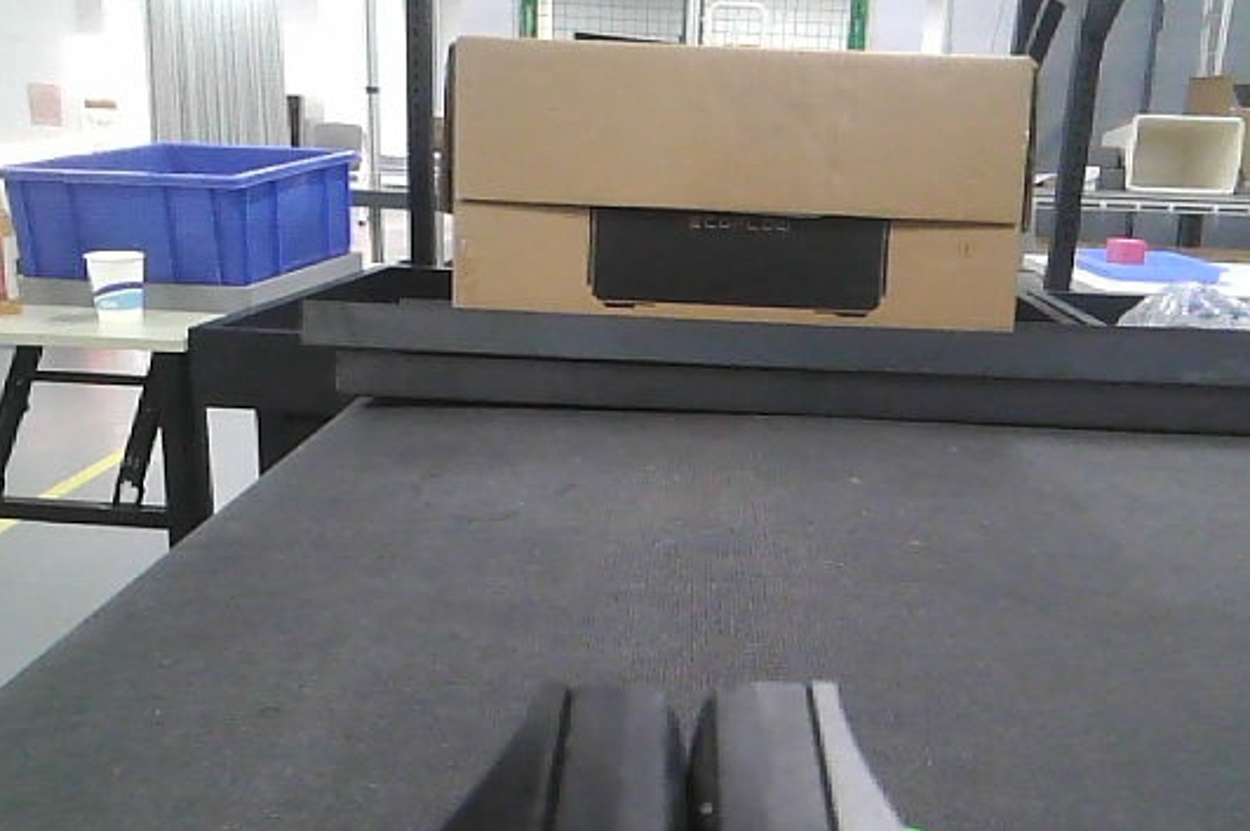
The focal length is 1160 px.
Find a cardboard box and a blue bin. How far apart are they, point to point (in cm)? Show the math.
Cardboard box: pixel (741, 181), depth: about 91.4 cm
Blue bin: pixel (172, 207), depth: about 145.5 cm
Offset in the image plane: about 68.0 cm
Depth offset = 145.5 - 91.4 = 54.1 cm
Distance = sqrt(offset in the image plane^2 + depth offset^2) = sqrt(68.0^2 + 54.1^2) = 86.9 cm
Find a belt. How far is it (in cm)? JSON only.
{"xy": [882, 557], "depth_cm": 65.4}
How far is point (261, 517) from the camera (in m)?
0.693
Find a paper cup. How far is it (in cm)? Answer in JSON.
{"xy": [113, 278], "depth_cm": 138.0}
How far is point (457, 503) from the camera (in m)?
0.722
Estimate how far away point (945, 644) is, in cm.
55.3
